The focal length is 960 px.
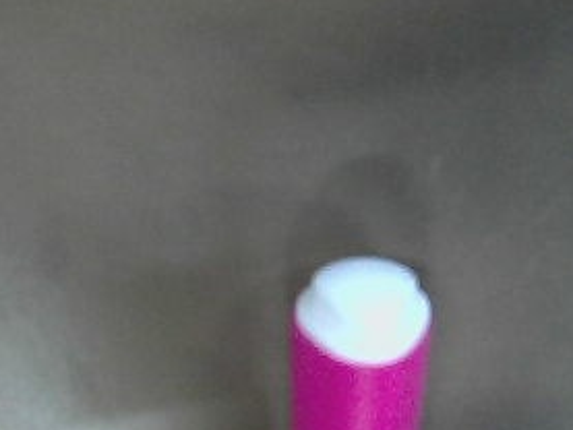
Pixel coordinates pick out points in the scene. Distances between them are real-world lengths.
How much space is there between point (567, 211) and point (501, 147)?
1.3 centimetres

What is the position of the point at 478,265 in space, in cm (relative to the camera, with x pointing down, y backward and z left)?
(0.6, -11.6, -2.3)

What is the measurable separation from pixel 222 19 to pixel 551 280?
0.170ft

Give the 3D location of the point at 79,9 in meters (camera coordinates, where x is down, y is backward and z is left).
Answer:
(-0.020, -0.095, 0.020)

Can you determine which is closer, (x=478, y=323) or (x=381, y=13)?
(x=381, y=13)

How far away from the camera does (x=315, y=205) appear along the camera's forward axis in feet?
0.358

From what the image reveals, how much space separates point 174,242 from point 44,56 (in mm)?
25

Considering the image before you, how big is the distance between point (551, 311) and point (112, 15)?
6.4 cm

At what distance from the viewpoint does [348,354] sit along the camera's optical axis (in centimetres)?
9.6

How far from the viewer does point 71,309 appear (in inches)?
4.43

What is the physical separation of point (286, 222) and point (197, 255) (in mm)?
11

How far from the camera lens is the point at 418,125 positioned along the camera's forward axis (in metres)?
0.105

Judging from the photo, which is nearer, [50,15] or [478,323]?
[50,15]

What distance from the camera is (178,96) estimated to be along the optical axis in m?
0.101

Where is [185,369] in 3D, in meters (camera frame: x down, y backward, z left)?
(0.019, -0.119, 0.013)

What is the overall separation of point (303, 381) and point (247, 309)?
1.5cm

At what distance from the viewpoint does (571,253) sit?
4.57 inches

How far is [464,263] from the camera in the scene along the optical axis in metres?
0.115

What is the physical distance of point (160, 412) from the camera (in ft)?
0.400

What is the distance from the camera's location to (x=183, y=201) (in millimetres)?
107

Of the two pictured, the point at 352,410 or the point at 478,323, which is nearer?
the point at 352,410
